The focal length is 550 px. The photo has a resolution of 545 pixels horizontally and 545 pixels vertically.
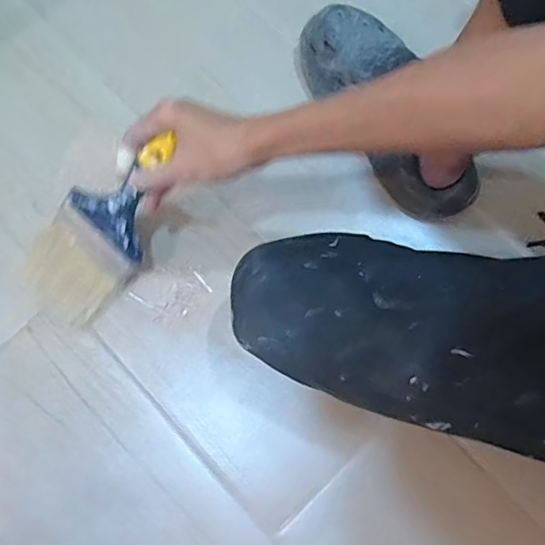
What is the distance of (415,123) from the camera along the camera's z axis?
393 mm

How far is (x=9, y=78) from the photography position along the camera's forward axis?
26.61 inches

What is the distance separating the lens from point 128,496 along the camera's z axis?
21.84 inches

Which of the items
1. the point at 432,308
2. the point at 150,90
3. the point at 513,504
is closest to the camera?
the point at 432,308

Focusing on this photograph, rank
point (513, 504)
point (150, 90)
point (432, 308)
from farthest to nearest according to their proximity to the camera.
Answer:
point (150, 90), point (513, 504), point (432, 308)

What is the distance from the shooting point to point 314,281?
0.460 metres

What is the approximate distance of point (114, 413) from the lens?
22.70 inches

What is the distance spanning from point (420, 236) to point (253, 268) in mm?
235

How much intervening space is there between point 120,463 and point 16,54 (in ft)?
1.666

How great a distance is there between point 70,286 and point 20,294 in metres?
0.063

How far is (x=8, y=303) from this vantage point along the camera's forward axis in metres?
0.596

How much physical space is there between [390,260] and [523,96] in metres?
0.168

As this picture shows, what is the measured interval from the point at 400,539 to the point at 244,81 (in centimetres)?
54.9

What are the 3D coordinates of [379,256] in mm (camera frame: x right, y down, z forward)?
(93, -14, 475)

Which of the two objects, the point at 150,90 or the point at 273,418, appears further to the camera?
the point at 150,90

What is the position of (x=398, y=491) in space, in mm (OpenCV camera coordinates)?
(128, 224, 563)

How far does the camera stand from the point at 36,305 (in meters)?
0.590

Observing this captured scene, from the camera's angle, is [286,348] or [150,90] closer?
[286,348]

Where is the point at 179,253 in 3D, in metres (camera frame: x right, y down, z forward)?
(-0.104, -0.021, 0.615)

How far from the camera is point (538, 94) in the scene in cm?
34.9

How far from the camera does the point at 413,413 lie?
449 millimetres

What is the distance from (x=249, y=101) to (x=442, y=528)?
1.726 ft

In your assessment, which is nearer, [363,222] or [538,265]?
[538,265]
